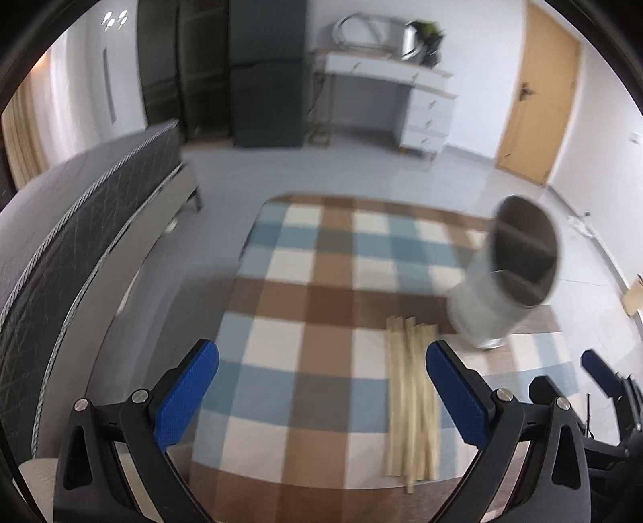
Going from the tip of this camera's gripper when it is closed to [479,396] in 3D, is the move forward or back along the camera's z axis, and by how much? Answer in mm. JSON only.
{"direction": "back", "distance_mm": 68}

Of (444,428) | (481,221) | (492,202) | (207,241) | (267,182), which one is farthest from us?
(492,202)

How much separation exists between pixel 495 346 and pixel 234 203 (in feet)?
3.69

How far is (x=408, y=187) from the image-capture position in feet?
4.27

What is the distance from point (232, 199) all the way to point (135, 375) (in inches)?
34.57

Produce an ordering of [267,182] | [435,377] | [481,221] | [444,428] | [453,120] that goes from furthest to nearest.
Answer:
1. [453,120]
2. [267,182]
3. [481,221]
4. [444,428]
5. [435,377]

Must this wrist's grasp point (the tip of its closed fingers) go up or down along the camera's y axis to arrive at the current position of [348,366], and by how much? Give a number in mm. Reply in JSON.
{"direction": "down", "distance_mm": 69}

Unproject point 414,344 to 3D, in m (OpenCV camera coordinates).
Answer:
(0.116, 0.087, 0.285)

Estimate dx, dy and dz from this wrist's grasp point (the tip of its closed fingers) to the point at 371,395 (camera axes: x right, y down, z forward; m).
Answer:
(0.055, 0.097, 0.114)

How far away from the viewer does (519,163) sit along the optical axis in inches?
71.98

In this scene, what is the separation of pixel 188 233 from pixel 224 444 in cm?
93.6

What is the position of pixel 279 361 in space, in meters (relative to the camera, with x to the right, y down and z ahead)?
(-0.047, 0.099, 0.267)

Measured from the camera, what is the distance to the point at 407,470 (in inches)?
7.29

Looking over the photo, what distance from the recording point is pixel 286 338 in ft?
0.94

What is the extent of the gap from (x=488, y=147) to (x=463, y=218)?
2188 mm

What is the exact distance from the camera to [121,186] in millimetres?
512

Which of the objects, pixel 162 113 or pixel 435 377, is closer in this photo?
pixel 435 377

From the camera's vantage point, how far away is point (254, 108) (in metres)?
1.31

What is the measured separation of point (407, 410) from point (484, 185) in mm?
1911

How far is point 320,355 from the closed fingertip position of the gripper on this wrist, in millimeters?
156

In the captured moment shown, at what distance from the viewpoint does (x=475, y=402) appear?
0.205 ft

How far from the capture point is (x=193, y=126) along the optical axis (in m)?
1.46

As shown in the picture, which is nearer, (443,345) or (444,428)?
(443,345)

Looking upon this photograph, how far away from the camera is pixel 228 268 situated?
32.29 inches

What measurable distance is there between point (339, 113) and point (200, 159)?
3.923 feet

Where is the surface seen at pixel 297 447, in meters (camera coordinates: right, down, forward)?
(-0.023, 0.173, 0.203)

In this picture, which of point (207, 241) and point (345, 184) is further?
point (345, 184)
